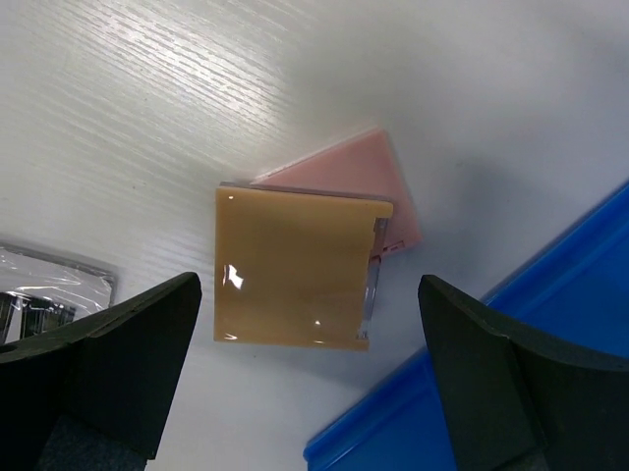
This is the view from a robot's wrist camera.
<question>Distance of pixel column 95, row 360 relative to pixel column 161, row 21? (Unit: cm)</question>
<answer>12.2 centimeters</answer>
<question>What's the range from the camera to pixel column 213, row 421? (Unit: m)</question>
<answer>0.203 meters</answer>
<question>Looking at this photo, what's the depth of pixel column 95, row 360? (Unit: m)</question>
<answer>0.083 meters</answer>
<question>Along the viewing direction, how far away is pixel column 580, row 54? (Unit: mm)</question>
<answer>151 millimeters</answer>
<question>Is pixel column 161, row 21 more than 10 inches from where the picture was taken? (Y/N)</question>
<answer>N</answer>
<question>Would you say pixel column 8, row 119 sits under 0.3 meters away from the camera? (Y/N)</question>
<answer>Y</answer>
